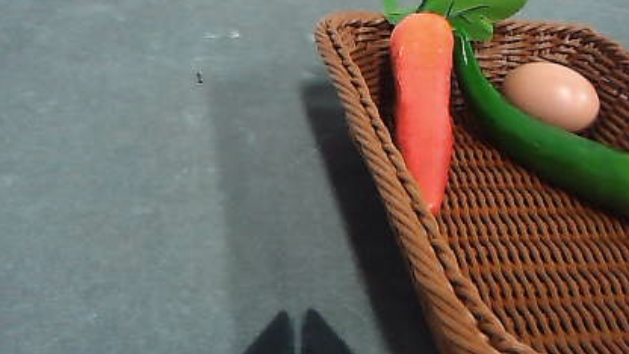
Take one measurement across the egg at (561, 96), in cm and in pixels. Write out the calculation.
Real size ≈ 5.7 cm
Edges: (511, 72), (597, 114)
Size in pixels = √((597 - 511)² + (114 - 72)²) = 96 px
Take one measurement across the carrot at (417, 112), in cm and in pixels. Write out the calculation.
Real size ≈ 2.8 cm
Edges: (395, 112), (449, 112)
Size in pixels = 449 - 395 = 54 px
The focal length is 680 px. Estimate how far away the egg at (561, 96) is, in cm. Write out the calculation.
Distance from the camera = focal length · real size / size in pixels = 680 · 5.7 / 96 = 40.4 cm
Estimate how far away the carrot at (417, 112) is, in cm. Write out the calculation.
Distance from the camera = focal length · real size / size in pixels = 680 · 2.8 / 54 = 35.3 cm
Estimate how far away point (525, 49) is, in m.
0.461
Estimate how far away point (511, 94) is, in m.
0.433
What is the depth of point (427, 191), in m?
0.325
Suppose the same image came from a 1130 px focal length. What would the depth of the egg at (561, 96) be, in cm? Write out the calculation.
Distance from the camera = focal length · real size / size in pixels = 1130 · 5.7 / 96 = 67.1 cm
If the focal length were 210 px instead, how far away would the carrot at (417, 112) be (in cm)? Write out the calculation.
Distance from the camera = focal length · real size / size in pixels = 210 · 2.8 / 54 = 10.9 cm
